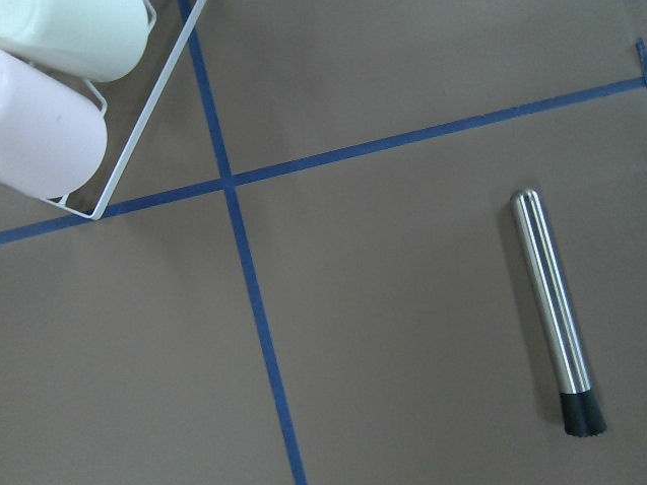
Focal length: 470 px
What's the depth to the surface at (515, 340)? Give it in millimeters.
~411 millimeters.
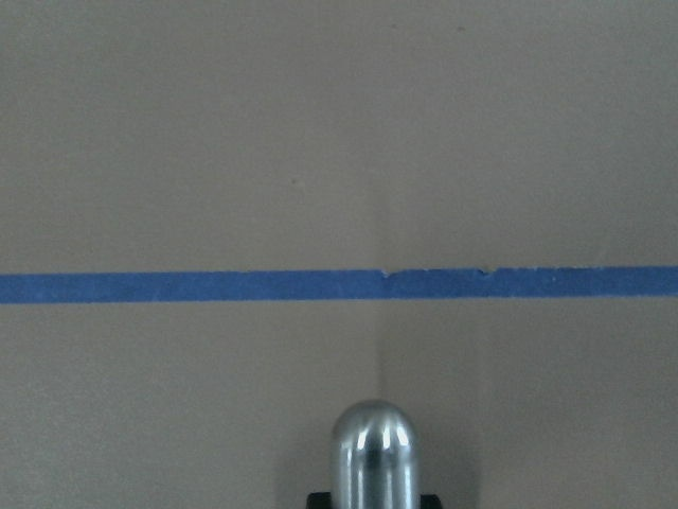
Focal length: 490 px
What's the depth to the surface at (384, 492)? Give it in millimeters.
~141 millimeters.
